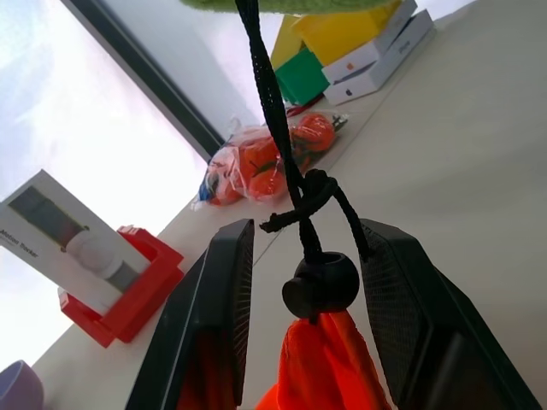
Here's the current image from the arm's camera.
- viewer distance to the surface at x=361, y=97: 47.2 cm.
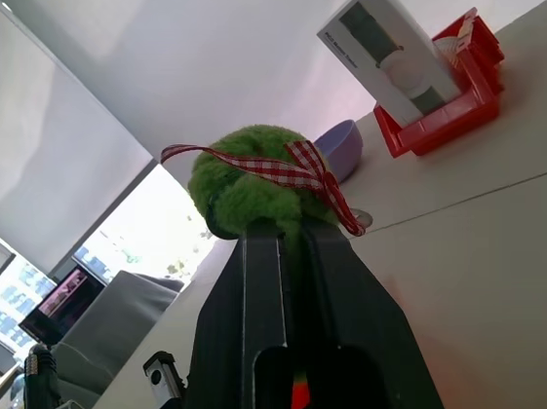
- viewer distance to the surface at x=515, y=208: 28.3 cm.
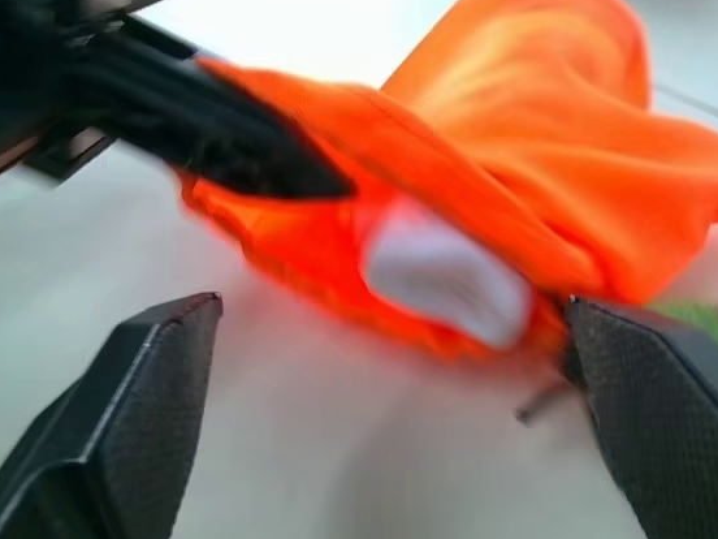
- viewer distance to the surface at x=29, y=130: 11.5 cm.
